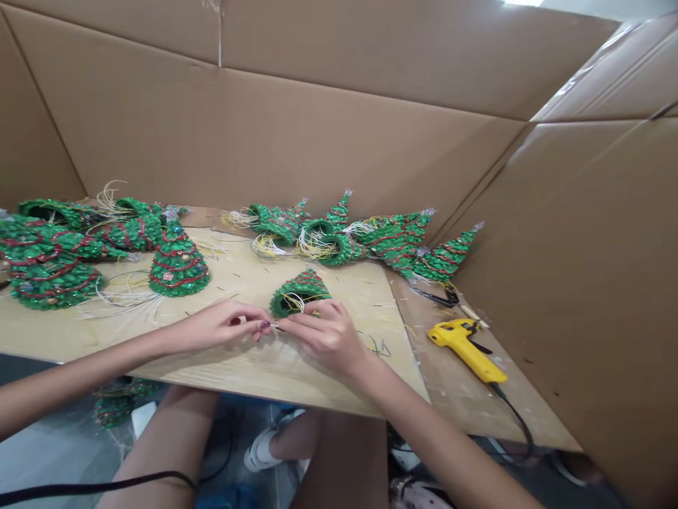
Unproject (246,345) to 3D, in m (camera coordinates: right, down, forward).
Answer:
(-0.133, 0.176, 0.304)

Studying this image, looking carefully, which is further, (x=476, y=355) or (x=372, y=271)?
(x=372, y=271)

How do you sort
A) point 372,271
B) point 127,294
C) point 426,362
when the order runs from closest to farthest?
point 127,294 < point 426,362 < point 372,271

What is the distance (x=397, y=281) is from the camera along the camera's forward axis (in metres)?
0.592

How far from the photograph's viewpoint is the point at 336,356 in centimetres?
24.9

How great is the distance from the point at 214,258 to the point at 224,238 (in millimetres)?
98

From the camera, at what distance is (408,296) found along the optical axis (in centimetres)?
54.5

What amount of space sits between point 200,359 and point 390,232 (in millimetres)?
515

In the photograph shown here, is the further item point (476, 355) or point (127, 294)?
point (476, 355)

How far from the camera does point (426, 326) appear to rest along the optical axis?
0.473 meters

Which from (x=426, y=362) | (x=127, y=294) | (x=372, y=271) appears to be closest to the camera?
(x=127, y=294)

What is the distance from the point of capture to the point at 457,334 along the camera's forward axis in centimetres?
43.9

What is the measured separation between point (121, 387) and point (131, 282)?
84.1cm

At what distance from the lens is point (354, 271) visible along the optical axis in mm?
577

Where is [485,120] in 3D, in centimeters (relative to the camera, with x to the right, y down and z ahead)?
(32.0, -40.7, 60.7)

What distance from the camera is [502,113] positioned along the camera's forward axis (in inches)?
23.50

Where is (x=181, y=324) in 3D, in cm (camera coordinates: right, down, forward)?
(-16.7, 9.9, 20.8)

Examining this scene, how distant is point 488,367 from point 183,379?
43.3 centimetres

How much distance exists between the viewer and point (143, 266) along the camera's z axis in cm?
35.6

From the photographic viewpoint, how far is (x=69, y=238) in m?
0.287

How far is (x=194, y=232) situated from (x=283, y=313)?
384mm

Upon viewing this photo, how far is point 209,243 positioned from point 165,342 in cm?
35.7
